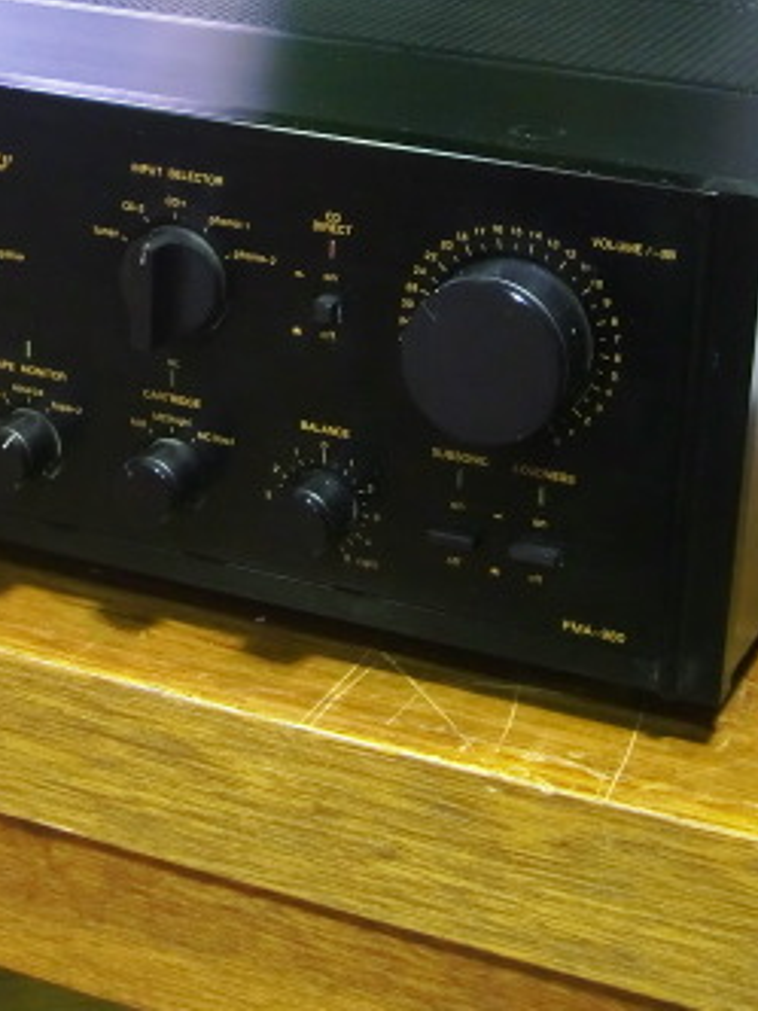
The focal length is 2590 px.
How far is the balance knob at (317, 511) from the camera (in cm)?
78.0
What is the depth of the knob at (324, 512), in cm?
78.0
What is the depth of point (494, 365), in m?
0.72
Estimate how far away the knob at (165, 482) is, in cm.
80.0
